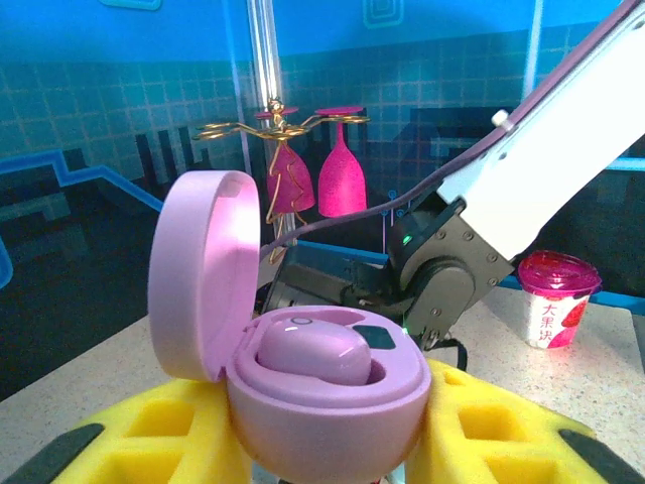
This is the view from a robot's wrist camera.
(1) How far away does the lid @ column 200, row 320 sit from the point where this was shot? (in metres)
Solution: About 0.068 metres from the camera.
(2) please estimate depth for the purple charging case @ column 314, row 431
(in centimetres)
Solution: Somewhere near 6.5 centimetres.
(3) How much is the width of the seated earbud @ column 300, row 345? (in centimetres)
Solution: I'd put it at 1.1 centimetres.
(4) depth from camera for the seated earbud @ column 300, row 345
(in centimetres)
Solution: 7.5 centimetres or so.
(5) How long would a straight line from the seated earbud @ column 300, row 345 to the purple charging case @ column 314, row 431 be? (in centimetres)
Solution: Roughly 1.5 centimetres.
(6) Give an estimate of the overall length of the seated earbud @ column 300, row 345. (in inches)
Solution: 0.9 inches or so.
